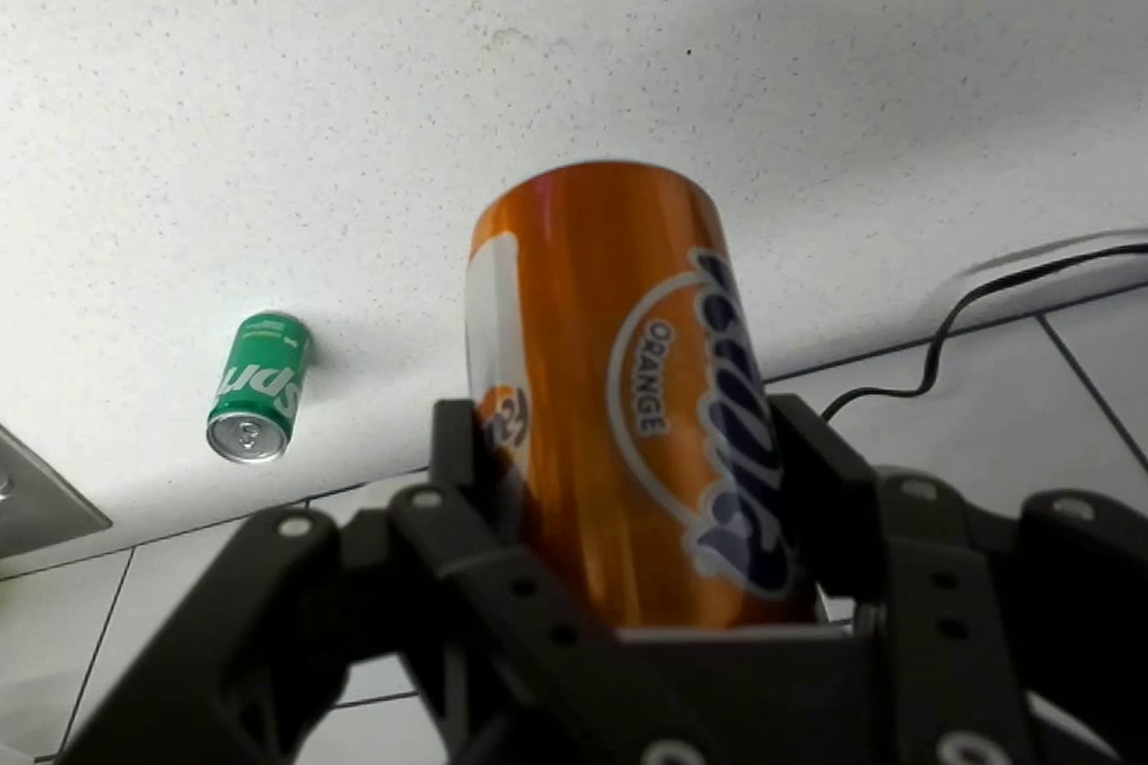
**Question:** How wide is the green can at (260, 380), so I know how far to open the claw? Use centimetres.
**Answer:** 5.3 centimetres wide.

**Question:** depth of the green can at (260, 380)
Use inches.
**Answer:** 21.9 inches.

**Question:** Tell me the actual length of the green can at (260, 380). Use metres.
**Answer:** I'd put the green can at (260, 380) at 0.111 metres.

